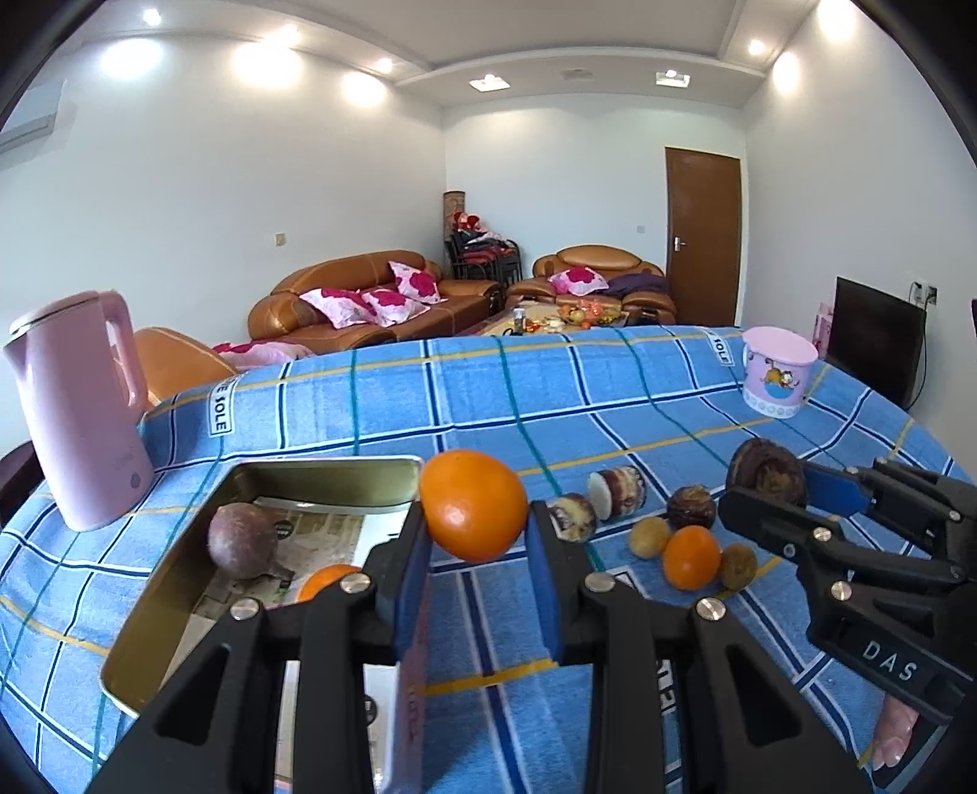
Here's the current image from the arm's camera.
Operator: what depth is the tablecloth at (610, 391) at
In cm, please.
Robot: 38.7 centimetres
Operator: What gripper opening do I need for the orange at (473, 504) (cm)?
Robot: 3.2 centimetres
